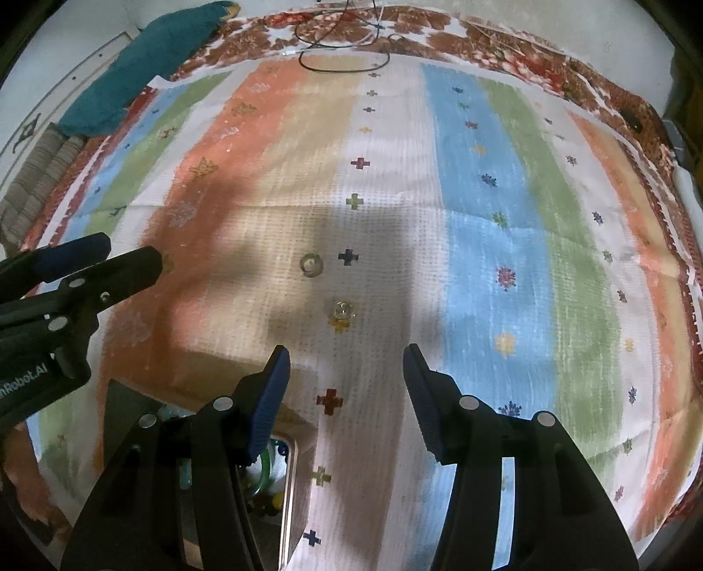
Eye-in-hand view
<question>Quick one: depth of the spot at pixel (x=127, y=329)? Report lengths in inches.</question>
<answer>7.4 inches.</answer>
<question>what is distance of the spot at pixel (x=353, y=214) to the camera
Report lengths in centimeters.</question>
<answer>23.2 centimeters.</answer>
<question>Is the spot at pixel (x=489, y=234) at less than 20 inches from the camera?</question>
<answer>Yes.</answer>
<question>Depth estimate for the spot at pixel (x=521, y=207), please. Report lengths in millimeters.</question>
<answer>231 millimeters.</answer>
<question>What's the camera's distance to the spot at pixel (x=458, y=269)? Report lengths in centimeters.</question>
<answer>20.7 centimeters.</answer>
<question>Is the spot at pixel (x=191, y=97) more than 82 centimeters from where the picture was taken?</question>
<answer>No.</answer>
